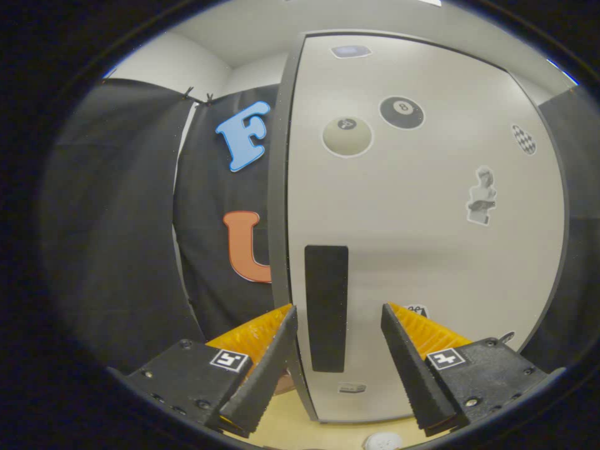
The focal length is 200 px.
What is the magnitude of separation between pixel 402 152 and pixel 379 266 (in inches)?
4.73

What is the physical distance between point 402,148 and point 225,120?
972mm

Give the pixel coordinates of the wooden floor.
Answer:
(297, 425)

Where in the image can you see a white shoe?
(383,441)

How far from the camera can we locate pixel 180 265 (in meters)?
0.828

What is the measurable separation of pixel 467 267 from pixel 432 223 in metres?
0.067

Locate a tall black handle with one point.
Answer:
(325,305)

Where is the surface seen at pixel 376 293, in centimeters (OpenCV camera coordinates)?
(6.7, 7.2, 16.4)

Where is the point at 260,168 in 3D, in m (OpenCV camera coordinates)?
(-0.165, -0.257, 0.769)

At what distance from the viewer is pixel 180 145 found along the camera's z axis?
0.814 m

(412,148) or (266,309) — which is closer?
(412,148)

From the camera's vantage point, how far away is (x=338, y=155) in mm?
171

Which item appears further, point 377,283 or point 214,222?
point 214,222

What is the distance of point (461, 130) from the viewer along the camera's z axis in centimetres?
13.3

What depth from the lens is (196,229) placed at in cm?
82.2

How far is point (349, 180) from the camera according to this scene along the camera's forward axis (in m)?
0.169

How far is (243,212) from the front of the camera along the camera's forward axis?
0.766 metres

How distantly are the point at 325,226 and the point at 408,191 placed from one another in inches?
3.24

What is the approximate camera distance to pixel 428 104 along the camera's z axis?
0.462 feet
